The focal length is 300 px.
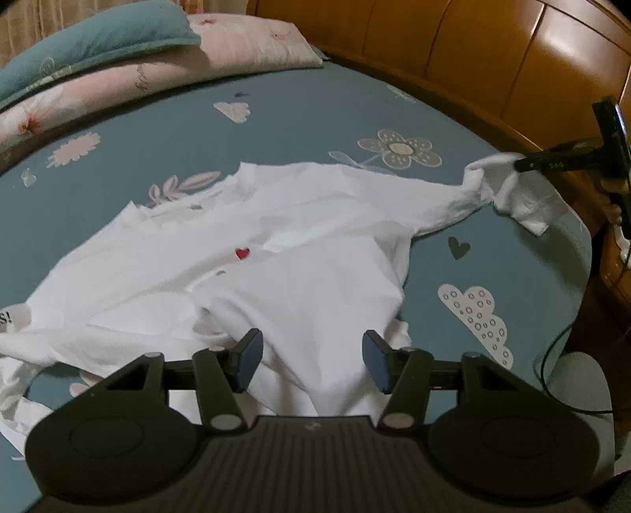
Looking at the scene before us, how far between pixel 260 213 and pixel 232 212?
0.120ft

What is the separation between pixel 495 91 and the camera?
52.8 cm

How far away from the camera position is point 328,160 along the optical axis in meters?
0.46

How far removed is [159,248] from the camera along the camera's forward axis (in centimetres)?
31.6

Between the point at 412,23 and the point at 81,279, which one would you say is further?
the point at 412,23

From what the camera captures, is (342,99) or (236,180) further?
(342,99)

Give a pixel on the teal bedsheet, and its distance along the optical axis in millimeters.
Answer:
[316, 111], 581 millimeters

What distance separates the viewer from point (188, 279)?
0.970ft

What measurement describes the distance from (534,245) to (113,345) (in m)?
0.59

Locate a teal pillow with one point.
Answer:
[99, 40]

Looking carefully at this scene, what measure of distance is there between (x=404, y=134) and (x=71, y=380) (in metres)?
0.68

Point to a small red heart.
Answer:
(243, 253)

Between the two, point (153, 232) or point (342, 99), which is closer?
point (153, 232)

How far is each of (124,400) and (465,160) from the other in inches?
25.19

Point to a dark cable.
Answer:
[541,376]

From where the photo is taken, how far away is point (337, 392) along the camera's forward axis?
0.18m

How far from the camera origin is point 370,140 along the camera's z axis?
0.52 m

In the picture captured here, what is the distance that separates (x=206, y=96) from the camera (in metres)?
0.61

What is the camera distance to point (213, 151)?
1.482 feet

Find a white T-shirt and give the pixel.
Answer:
(276,257)

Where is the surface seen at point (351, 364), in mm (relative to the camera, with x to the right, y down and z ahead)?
(26, 64, 187)

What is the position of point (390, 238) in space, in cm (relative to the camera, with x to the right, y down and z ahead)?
(8.6, -3.1, 31.5)

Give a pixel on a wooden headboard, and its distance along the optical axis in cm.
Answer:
[473, 59], 52.7 cm
